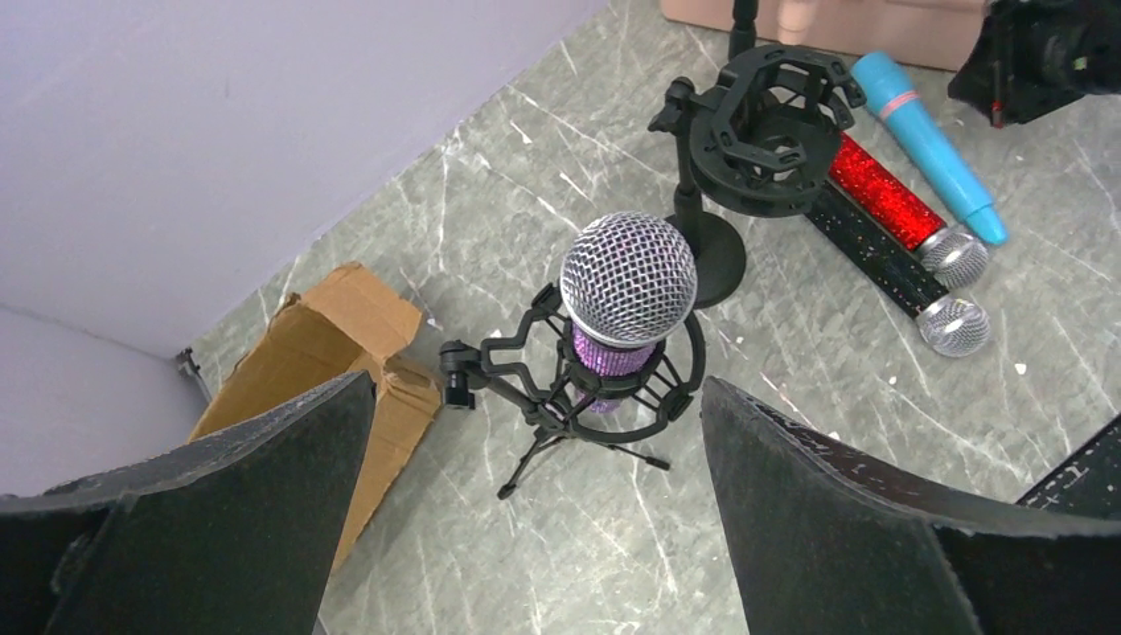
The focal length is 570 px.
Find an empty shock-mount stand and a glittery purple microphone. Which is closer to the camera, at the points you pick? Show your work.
Empty shock-mount stand: at (767, 119), depth ≈ 37.7 cm
Glittery purple microphone: at (627, 278), depth ≈ 20.0 cm
Comparison: 20.0 < 37.7
Answer: glittery purple microphone
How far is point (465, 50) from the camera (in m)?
0.682
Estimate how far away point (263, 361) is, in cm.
55.7
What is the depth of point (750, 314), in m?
0.581
